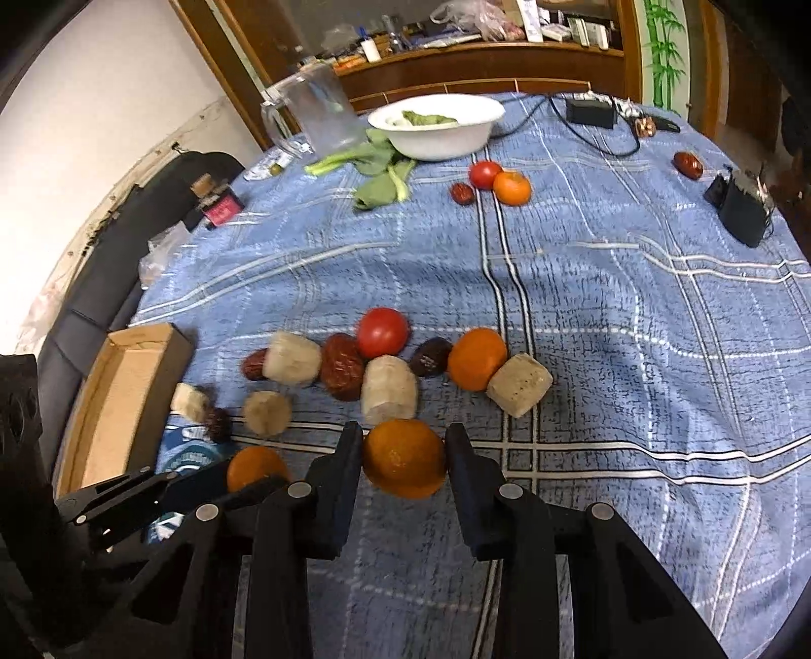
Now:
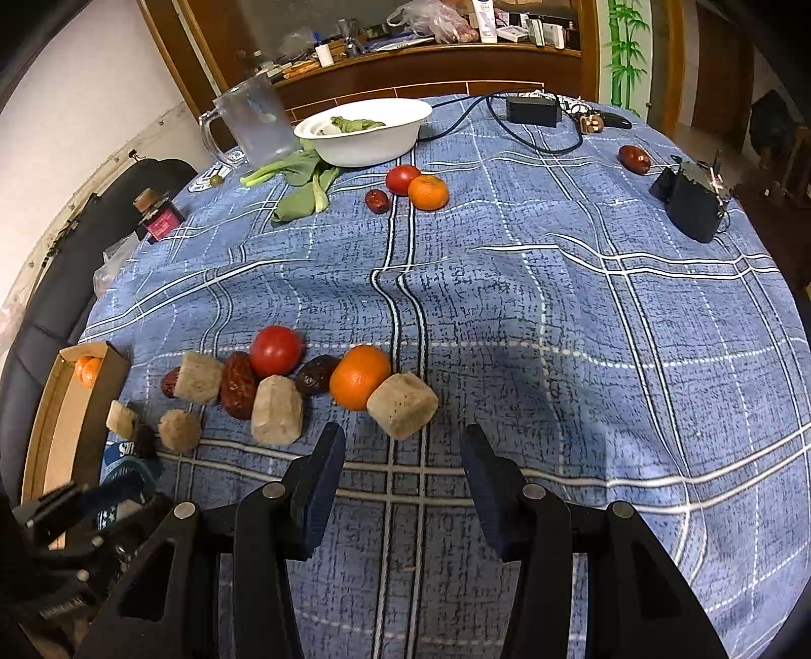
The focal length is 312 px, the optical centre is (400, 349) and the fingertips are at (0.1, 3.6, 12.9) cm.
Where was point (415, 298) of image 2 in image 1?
[522, 286]
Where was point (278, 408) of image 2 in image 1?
[396, 388]
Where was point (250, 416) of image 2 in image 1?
[359, 397]
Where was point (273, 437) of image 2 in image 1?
[389, 417]
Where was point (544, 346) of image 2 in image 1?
[638, 334]
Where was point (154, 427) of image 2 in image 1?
[230, 410]
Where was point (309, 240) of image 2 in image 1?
[398, 227]
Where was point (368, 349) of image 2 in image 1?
[488, 331]
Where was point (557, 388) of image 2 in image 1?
[651, 370]
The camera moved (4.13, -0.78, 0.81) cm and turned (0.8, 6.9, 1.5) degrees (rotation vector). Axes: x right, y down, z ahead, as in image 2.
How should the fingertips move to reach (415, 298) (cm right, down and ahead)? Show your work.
Match in image 1: (522, 286)
Lens distortion: too large to triangulate
Depth by eye ~ 17.1 cm
Right of the camera = (x - centre x) * depth / focal length = (415 - 400) * 17.1 / 312 = 0.8 cm
Down from the camera = (y - centre y) * depth / focal length = (298 - 349) * 17.1 / 312 = -2.8 cm
Offset = (right, down, depth) - fingertips = (0.8, -2.8, 17.1) - (0.1, 3.6, 12.9) = (0.7, -6.4, 4.2) cm
Would closing now pinch that exact spot? no
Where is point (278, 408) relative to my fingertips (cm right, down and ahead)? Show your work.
Match in image 1: (396, 388)
Lens distortion: too large to triangulate
Depth by eye ~ 14.9 cm
Right of the camera ~ -6.2 cm
Down from the camera ~ 3.0 cm
Offset = (right, down, depth) - fingertips = (-6.2, 3.0, 14.9) - (0.1, 3.6, 12.9) = (-6.3, -0.6, 2.0) cm
Would closing now pinch that exact spot? no
